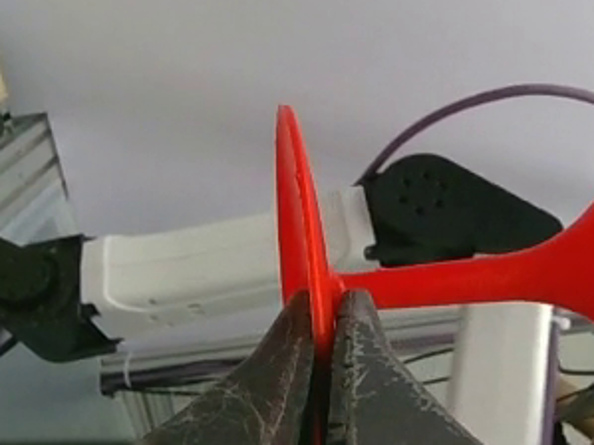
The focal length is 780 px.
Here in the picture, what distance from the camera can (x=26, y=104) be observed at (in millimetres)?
833

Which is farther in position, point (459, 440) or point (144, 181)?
point (144, 181)

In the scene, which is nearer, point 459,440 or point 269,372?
point 459,440

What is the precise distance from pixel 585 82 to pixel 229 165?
38.5 centimetres

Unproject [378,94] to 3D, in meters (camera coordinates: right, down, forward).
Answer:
(0.085, -0.133, 0.793)

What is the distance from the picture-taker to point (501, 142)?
80.3 centimetres

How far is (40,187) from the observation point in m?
0.82

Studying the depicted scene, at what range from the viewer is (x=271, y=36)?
778mm

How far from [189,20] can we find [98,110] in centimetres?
14.0

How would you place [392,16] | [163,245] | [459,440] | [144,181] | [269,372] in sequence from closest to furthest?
[459,440] → [269,372] → [163,245] → [392,16] → [144,181]

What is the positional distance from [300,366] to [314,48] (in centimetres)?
70.3

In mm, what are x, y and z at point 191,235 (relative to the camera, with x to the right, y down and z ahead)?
(-70, 8, 532)

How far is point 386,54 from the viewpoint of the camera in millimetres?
774

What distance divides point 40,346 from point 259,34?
38.6 centimetres

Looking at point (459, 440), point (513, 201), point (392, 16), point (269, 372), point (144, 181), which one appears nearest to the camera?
point (459, 440)

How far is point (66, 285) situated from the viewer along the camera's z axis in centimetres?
52.2

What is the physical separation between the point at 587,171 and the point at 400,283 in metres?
0.72

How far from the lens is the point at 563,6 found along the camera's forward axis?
736mm

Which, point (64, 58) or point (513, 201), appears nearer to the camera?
point (513, 201)

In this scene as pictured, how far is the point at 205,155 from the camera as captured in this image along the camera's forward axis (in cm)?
84.0

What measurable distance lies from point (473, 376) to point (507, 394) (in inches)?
0.85

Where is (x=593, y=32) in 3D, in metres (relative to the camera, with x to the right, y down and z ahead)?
(0.298, -0.191, 0.743)

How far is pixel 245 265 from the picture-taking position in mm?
513
